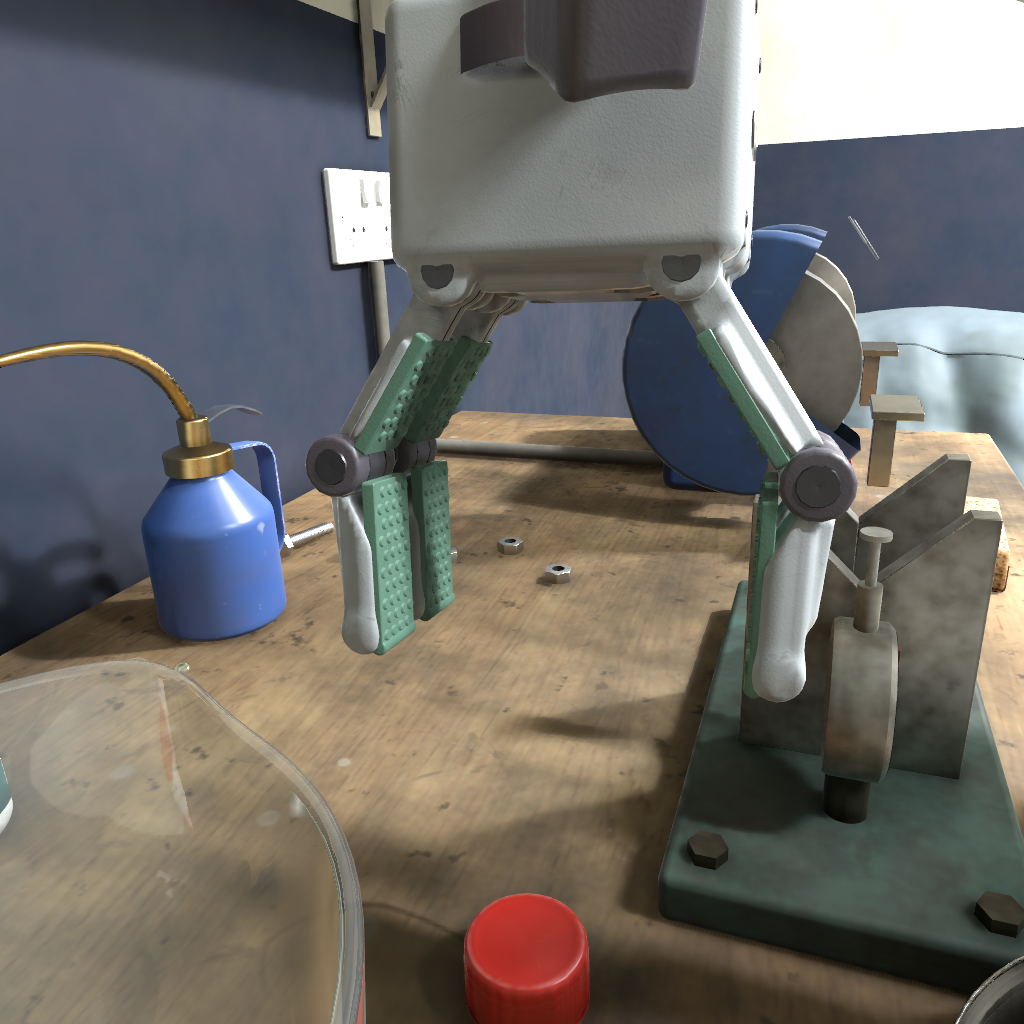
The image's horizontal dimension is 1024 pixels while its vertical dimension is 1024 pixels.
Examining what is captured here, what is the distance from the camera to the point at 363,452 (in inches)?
8.17

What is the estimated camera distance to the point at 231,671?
0.46 m

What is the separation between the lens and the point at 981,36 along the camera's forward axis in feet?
7.10

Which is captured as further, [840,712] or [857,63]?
[857,63]

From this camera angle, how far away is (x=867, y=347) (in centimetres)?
82.4

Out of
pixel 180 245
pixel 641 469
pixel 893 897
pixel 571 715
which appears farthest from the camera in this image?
pixel 641 469

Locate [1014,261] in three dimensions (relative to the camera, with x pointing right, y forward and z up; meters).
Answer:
(1.398, 2.298, 0.697)

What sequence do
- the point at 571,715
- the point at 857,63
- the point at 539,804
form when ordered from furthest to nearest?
the point at 857,63, the point at 571,715, the point at 539,804

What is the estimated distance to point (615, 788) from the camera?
0.36 metres

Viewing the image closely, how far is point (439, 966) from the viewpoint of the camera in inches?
10.76

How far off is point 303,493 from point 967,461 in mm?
579

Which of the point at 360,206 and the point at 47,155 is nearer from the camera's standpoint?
the point at 47,155

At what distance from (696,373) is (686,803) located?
1.189 ft

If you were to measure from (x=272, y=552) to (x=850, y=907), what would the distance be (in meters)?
0.37

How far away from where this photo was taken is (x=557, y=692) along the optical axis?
43.1 centimetres

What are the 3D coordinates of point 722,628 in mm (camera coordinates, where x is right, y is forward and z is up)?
(125, 490, -69)

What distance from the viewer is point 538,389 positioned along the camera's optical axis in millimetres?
1399

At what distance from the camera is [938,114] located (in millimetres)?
2250

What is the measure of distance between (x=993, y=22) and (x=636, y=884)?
261.3 centimetres

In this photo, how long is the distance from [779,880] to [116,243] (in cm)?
54.4

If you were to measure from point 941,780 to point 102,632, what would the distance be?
0.47m

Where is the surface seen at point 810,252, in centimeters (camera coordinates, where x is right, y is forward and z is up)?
(19.9, 55.0, 17.3)
